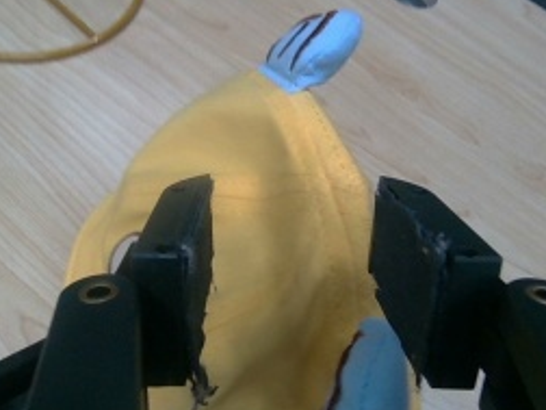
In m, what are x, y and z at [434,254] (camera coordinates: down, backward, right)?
(0.008, -0.077, 0.026)

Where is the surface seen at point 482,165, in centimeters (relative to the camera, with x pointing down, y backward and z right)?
(-2.7, -32.8, 14.2)

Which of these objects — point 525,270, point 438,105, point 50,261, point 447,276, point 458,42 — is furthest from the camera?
point 458,42

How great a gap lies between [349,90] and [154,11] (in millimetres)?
151

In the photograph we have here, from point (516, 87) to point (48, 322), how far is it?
0.367 metres

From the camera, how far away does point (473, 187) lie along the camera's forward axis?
12.50 inches

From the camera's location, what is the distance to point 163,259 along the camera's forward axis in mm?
72

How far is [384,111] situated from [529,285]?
0.274m

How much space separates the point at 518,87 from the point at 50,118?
0.344 metres

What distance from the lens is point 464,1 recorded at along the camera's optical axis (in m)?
0.417

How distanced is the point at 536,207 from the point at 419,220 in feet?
0.920

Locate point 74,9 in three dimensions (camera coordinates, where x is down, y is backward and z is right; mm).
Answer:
(-136, -316, -138)

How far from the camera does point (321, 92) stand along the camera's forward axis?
0.327 m

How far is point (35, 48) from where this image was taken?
29.3 cm

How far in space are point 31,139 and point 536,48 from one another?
40.0 cm

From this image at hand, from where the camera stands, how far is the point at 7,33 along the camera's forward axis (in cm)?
29.3

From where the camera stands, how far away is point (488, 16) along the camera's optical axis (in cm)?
41.4

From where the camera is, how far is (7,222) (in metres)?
0.237

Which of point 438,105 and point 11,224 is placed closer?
point 11,224

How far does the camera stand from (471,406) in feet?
0.818

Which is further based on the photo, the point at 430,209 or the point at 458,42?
the point at 458,42

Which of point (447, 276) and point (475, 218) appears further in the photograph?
point (475, 218)

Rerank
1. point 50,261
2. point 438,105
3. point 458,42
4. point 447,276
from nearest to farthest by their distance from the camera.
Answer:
point 447,276 → point 50,261 → point 438,105 → point 458,42
